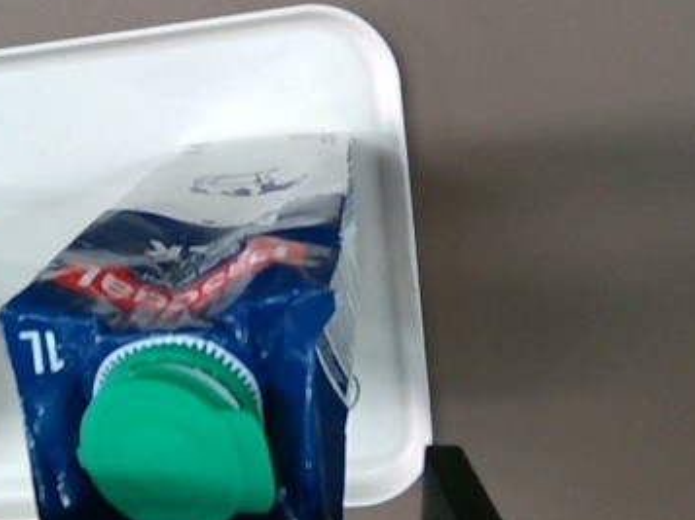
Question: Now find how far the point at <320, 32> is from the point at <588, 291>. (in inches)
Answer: Looks like 6.1 inches.

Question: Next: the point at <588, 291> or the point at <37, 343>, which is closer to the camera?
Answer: The point at <37, 343>, it seems.

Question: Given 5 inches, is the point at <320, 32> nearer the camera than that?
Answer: no

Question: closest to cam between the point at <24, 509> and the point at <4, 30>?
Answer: Should be the point at <4, 30>.

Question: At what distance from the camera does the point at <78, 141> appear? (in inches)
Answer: Approximately 11.9 inches.

